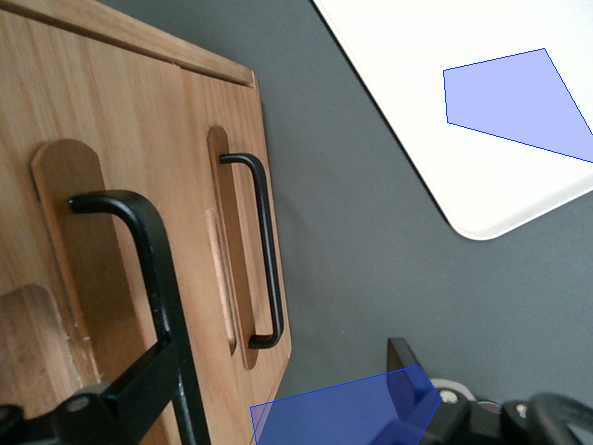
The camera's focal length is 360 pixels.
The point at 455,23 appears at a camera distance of 329 mm.
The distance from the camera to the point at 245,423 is 305 mm.
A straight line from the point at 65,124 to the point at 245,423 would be 271 mm long.
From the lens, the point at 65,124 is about 144 mm away.
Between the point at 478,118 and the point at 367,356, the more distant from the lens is the point at 367,356.
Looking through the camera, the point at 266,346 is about 311 mm away.
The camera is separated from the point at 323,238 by 420 mm.
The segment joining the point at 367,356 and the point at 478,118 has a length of 304 mm.
